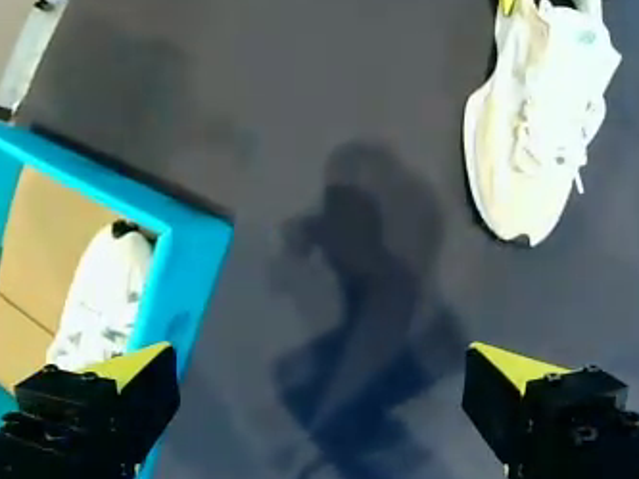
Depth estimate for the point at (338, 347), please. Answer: The camera sees the point at (338, 347) at a depth of 39.0 cm.
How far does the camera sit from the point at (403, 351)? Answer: The camera is separated from the point at (403, 351) by 38.6 cm.
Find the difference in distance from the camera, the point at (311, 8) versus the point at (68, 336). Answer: The depth of the point at (311, 8) exceeds that of the point at (68, 336) by 6.1 cm.
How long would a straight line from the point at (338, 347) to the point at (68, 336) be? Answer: The straight-line distance between the point at (338, 347) and the point at (68, 336) is 25.7 cm.
